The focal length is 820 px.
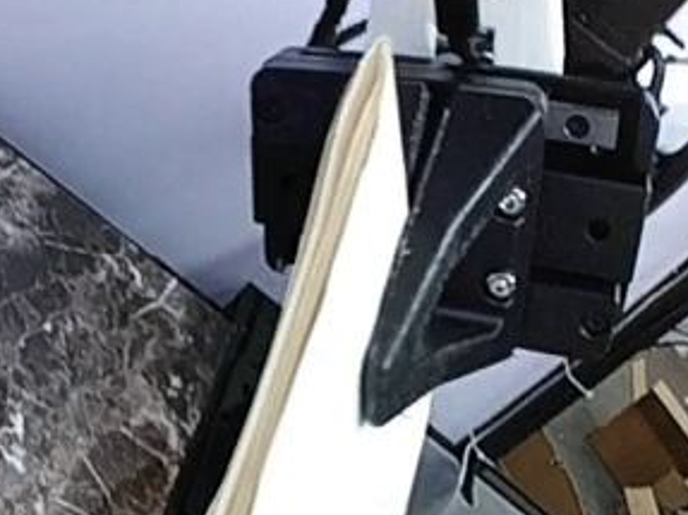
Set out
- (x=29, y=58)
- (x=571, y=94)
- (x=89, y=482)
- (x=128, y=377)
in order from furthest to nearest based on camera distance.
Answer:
1. (x=29, y=58)
2. (x=128, y=377)
3. (x=89, y=482)
4. (x=571, y=94)

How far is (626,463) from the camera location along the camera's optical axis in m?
3.562

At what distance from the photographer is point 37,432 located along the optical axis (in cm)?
46.8

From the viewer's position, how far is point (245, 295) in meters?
0.753

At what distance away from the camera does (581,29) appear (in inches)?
9.63

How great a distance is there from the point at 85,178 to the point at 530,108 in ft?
2.053

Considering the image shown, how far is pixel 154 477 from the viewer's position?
1.691 feet

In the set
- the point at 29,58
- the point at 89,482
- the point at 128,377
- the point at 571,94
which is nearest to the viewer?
the point at 571,94

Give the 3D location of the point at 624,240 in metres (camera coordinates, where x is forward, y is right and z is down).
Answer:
(0.195, 0.069, -0.005)

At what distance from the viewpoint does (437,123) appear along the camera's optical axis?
18.0cm

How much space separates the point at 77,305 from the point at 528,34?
463 millimetres

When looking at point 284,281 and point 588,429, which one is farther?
point 588,429

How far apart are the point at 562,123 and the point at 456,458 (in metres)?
0.681

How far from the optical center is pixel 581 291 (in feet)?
0.651

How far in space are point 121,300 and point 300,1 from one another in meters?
0.283

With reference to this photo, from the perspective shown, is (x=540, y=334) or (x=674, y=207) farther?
(x=674, y=207)

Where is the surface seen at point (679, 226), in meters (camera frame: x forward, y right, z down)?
(0.713, 0.307, -0.032)

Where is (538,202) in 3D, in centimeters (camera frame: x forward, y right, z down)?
(18.5, 4.4, -1.3)

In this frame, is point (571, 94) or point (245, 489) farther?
point (571, 94)

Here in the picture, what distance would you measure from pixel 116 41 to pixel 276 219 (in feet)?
1.705

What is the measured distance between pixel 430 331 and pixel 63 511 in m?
0.351

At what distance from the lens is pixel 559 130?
19.6cm

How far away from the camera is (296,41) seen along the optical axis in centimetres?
67.1
